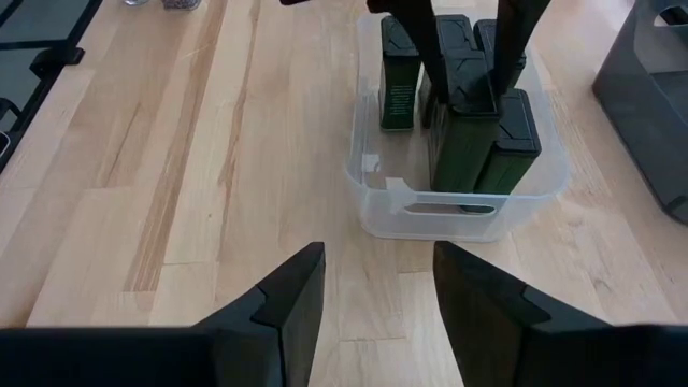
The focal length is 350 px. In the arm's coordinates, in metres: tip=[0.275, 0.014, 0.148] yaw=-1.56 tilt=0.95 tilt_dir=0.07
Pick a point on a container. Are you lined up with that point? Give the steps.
Container: pixel (404, 211)
Going straight down, the gripper lands at: (380, 347)
Offset right in the picture ≈ 0.021 m
Offset up in the picture ≈ 0.081 m
Picture right, in the arm's axes = (cos(yaw), sin(yaw)) = (cos(-1.56), sin(-1.56)) = (0.011, -1.000)
Picture up, in the arm's axes = (-sin(yaw), cos(yaw)) = (1.000, 0.011)
Move = offset right × picture right + offset up × picture up = 0.021 × (0.011, -1.000) + 0.081 × (1.000, 0.011) = (0.081, -0.020) m
New position = tip + move = (0.275, 0.014) + (0.081, -0.020) = (0.356, -0.006) m
Length of the move = √(0.081² + (-0.020)²) = 0.083 m
Lined up (within 0.02 m)? 0.083 ≥ 0.02, so no
